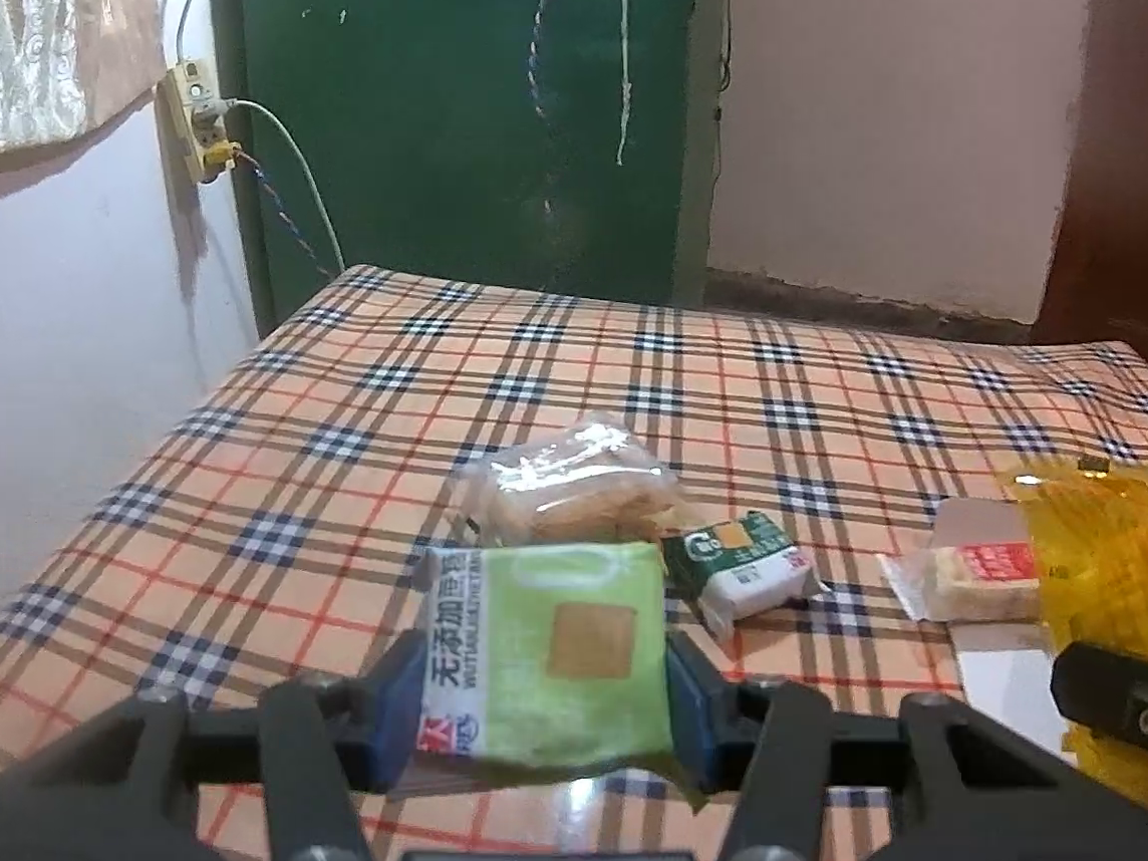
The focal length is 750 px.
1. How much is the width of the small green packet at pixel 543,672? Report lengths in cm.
About 3.9cm across.
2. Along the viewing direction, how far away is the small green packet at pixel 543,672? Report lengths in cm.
The depth is 11.8cm.
